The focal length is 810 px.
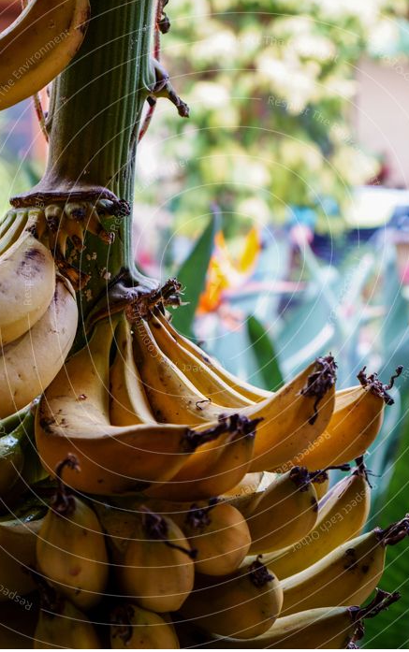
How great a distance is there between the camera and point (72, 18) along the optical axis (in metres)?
0.41

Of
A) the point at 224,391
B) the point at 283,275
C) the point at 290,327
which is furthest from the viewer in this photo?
the point at 283,275

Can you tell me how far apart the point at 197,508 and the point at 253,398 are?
0.14 metres

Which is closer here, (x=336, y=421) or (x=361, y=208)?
(x=336, y=421)

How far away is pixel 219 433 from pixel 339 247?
335cm

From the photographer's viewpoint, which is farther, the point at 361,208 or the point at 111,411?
the point at 361,208

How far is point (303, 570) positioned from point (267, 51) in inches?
125

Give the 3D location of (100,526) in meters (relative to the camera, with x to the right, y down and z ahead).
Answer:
(-0.05, 0.10, 0.40)

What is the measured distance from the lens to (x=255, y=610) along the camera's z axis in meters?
0.43

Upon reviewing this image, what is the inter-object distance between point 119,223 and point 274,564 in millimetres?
235

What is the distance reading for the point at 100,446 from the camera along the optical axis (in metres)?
0.38

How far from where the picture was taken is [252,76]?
3.61 m

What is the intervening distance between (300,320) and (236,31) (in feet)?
8.79

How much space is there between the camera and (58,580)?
15.3 inches

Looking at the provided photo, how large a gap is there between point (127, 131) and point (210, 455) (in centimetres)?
21

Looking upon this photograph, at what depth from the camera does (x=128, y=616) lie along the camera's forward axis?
395 mm

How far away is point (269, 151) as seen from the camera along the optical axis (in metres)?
3.54

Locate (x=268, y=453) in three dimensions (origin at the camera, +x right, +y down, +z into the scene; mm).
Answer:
(34, 68, 434)

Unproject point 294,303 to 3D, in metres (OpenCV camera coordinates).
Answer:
(0.26, -0.07, 2.34)

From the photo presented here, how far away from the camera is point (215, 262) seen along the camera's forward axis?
1233 mm

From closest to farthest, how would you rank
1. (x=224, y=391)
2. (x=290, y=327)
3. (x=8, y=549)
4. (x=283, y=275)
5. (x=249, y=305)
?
(x=8, y=549) < (x=224, y=391) < (x=290, y=327) < (x=249, y=305) < (x=283, y=275)

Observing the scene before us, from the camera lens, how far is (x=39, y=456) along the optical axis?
0.44m

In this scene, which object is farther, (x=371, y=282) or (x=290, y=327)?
(x=371, y=282)
